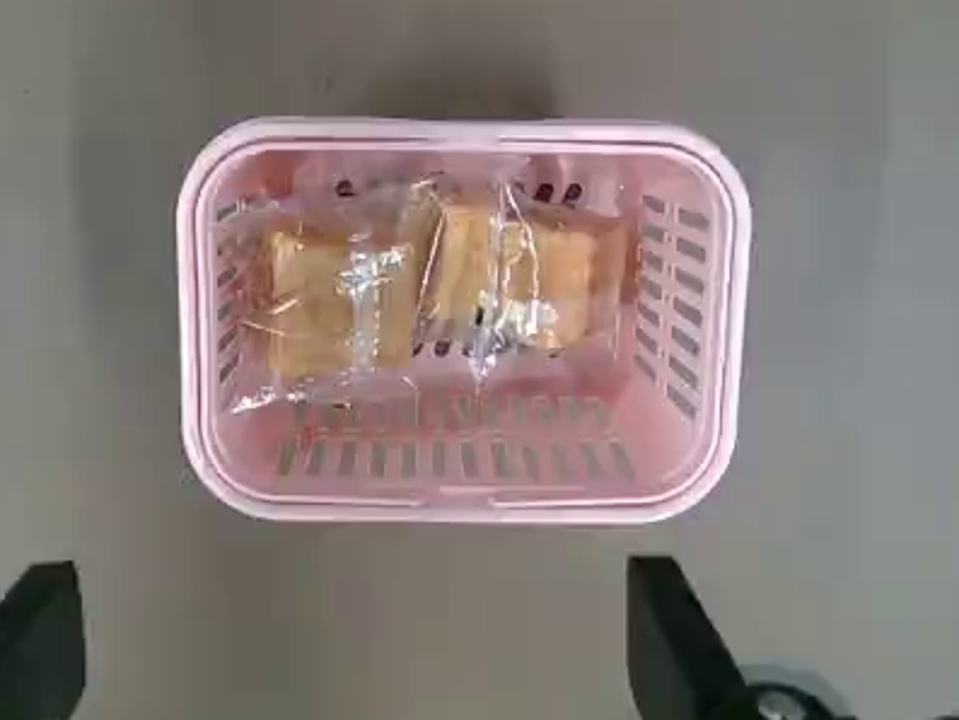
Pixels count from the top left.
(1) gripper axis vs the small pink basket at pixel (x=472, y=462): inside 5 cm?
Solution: Nope.
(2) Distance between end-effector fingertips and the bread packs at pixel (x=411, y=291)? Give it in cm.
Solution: About 33.4 cm.
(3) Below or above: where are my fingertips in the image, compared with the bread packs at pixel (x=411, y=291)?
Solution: Below.
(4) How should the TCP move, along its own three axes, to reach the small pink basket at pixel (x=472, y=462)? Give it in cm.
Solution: 4.0 cm right, 11.2 cm down, 35.1 cm forward.
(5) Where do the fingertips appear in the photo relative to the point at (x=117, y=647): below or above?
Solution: Above.
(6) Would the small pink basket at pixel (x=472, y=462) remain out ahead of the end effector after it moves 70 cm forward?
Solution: Nope.
